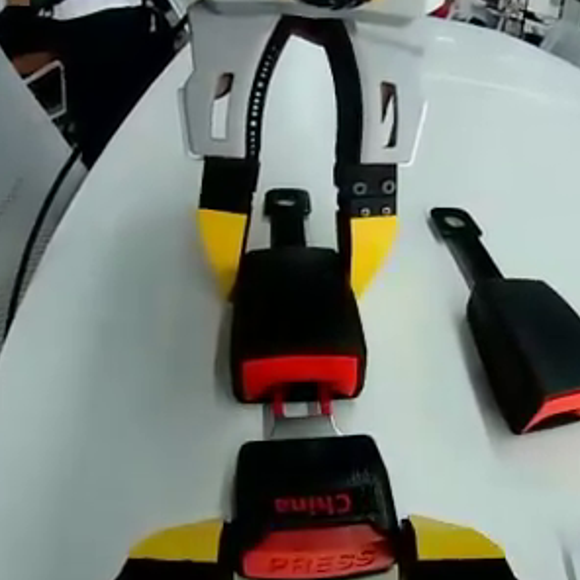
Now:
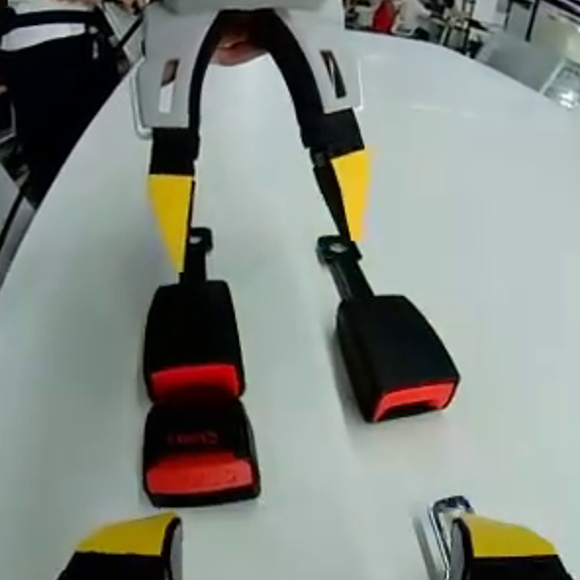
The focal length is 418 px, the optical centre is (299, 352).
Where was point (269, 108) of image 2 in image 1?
hidden
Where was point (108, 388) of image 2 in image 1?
[179, 379]
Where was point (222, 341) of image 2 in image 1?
[338, 325]
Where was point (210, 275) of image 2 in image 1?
[311, 242]
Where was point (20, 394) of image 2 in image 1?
[61, 383]
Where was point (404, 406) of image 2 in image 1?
[558, 415]
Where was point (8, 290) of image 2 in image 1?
[53, 258]
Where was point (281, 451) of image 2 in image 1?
[411, 469]
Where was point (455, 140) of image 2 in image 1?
[544, 122]
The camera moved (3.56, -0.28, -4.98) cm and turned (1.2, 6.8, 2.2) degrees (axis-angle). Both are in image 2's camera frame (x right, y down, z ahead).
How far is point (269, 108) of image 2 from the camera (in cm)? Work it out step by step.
Match in image 1: hidden, so can't triangulate
Depth by eye ~ 53.0 cm
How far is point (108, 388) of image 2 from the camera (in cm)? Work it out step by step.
Match in image 1: (179, 379)
Lens distortion: too large to triangulate
Depth by eye ~ 21.9 cm
